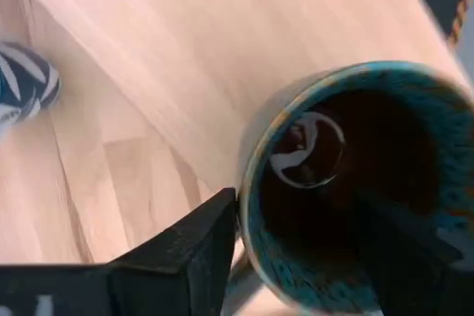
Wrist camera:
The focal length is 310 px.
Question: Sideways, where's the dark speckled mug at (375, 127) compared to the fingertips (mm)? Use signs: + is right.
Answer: 42

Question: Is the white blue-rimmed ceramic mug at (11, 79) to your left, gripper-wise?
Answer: Yes

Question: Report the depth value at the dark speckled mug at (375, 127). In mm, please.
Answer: 152

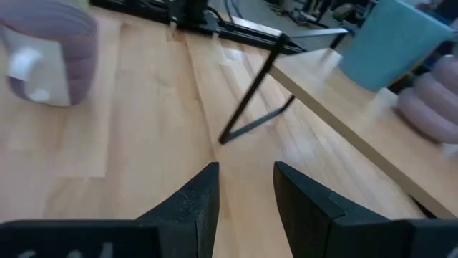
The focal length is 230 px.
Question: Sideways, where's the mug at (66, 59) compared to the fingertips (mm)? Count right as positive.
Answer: -177

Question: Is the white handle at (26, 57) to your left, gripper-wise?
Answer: Yes

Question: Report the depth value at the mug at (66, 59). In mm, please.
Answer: 237

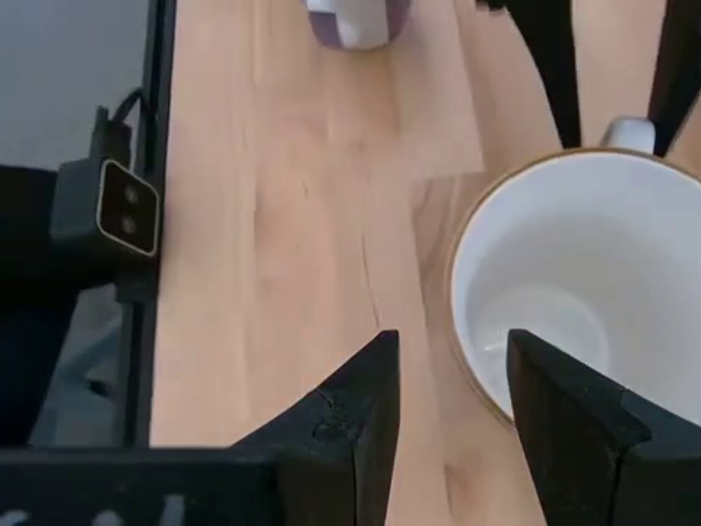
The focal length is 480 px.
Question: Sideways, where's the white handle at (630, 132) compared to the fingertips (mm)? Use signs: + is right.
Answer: 69

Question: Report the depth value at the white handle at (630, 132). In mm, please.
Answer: 173

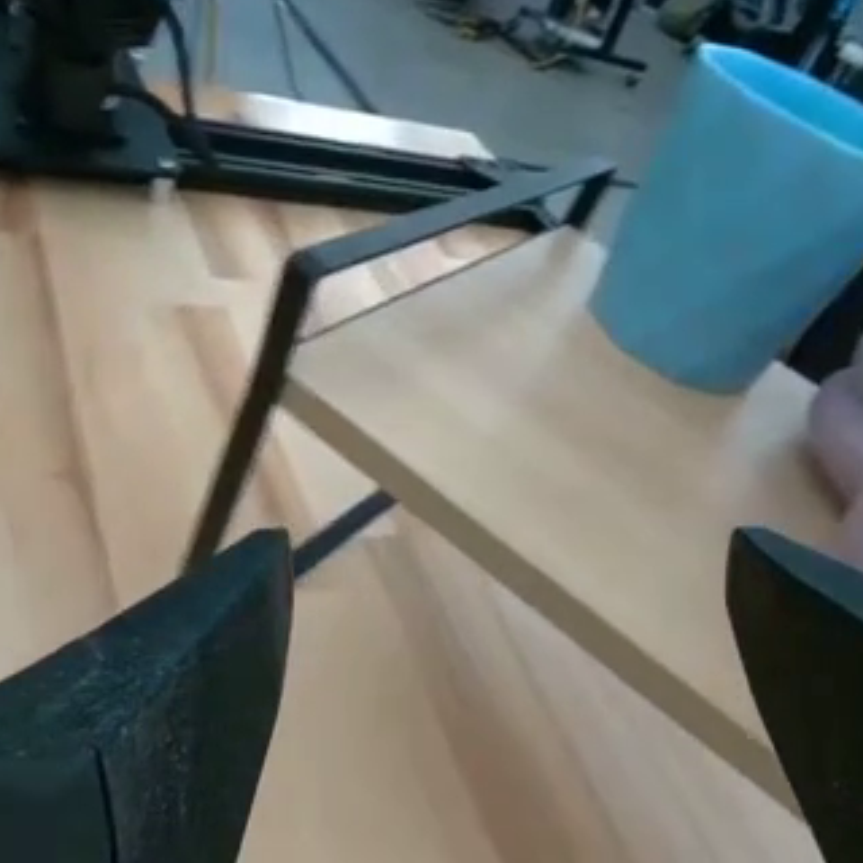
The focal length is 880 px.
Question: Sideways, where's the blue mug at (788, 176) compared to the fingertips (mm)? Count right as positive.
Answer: 96

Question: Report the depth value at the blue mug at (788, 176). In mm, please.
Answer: 265

